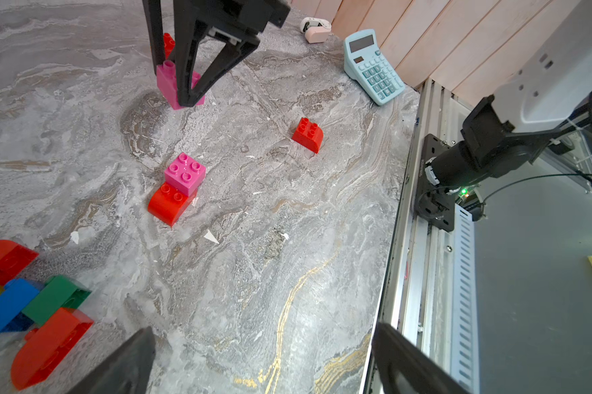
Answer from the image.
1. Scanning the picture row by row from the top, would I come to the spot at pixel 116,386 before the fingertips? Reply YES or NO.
NO
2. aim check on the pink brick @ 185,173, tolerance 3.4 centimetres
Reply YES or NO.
NO
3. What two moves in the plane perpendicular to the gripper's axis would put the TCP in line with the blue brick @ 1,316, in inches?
left 7.5 inches, then down 2.1 inches
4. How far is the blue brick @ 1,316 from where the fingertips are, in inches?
8.1 inches
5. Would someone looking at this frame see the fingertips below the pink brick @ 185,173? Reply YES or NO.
YES
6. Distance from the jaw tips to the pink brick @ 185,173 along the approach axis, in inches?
6.5 inches
